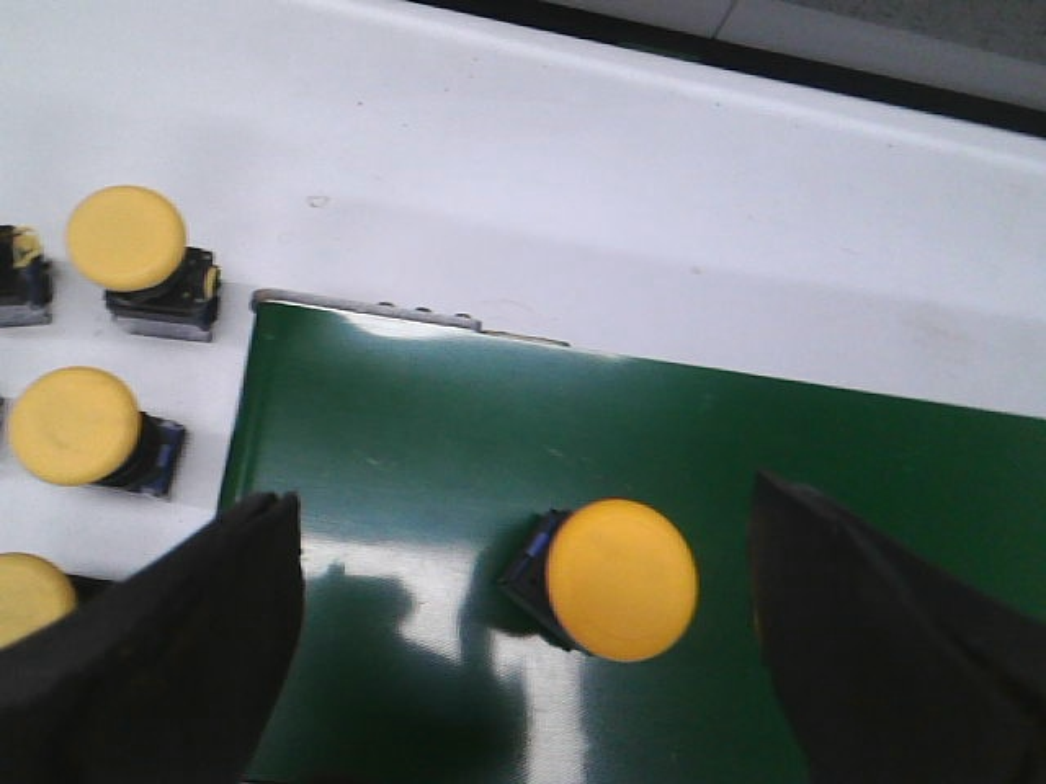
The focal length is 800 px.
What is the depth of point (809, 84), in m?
0.435
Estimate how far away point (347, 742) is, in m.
0.244
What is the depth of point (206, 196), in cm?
35.6
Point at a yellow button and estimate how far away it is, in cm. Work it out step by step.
Location: (623, 570)
Edge pixels: (621, 500), (621, 660)
Span in pixels = 660 - 500 = 160 px
True span: about 3.5 cm
Distance = focal length * true span / span in pixels = 800 * 3.5 / 160 = 17.5 cm
